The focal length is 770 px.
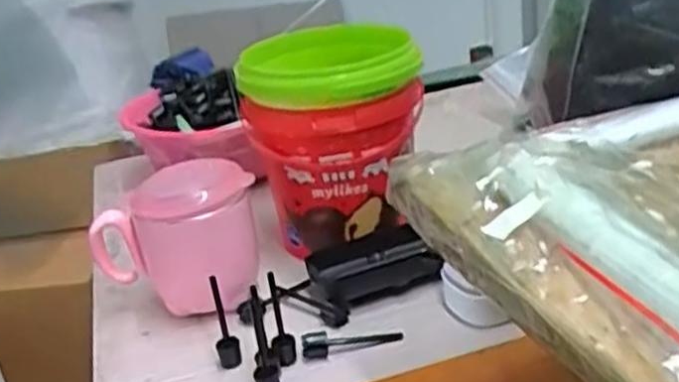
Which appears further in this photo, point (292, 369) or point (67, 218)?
point (67, 218)

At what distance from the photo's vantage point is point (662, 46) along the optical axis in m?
0.417

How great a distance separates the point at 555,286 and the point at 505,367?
0.604ft

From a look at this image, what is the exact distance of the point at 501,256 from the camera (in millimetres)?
284

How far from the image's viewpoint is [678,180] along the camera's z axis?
1.019 feet

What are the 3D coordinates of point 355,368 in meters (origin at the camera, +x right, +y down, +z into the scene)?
(0.010, 0.109, 0.471)

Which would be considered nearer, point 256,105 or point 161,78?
point 256,105

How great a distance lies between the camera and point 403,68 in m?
0.522

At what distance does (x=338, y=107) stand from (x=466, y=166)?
7.38 inches

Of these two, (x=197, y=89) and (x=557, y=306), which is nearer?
(x=557, y=306)

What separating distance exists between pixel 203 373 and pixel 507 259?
264 mm

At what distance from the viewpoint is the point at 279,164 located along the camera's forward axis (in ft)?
1.800

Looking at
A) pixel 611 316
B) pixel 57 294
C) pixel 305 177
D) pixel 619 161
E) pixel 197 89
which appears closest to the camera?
pixel 611 316

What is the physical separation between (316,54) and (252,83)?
0.070m

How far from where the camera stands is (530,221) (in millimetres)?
289

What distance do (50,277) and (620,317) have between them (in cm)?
147.5

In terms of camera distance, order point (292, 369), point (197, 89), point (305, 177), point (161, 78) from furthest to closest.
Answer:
point (161, 78) > point (197, 89) > point (305, 177) > point (292, 369)

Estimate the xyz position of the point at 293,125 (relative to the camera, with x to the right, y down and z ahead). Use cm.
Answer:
(-3.2, -4.5, 52.6)

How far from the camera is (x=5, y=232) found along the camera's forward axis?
1.628 metres

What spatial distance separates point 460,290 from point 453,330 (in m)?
0.026

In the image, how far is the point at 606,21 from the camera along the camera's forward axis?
429 millimetres

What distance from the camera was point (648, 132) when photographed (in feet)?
1.134

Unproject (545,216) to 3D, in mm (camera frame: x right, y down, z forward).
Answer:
(77, 10, 284)
